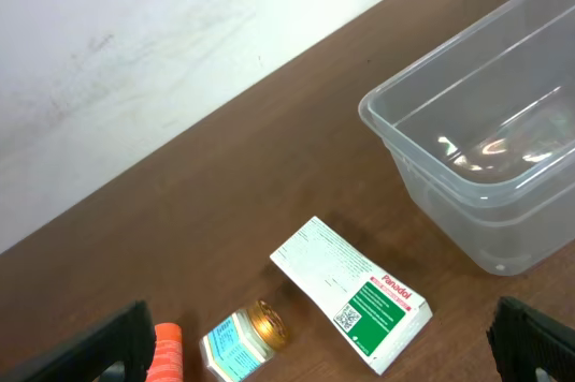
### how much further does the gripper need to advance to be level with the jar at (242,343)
Around 9.0 centimetres forward.

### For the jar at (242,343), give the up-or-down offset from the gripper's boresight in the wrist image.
The jar at (242,343) is 11.7 centimetres down.

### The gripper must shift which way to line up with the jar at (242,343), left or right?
Should be left.

